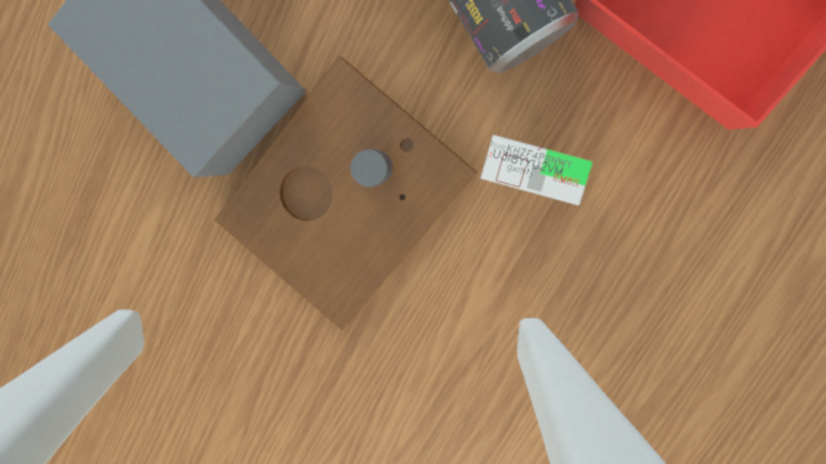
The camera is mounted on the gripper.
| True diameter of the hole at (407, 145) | 10 mm |
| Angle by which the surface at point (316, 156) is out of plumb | 90° |
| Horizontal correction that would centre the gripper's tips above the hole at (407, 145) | 54 mm |
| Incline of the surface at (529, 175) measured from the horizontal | 0° |
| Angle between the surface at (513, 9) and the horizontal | 8° |
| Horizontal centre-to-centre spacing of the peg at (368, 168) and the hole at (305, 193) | 58 mm |
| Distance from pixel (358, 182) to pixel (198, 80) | 129 mm |
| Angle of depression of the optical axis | 78° |
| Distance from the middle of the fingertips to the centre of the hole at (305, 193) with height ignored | 111 mm |
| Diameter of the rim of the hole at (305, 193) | 42 mm |
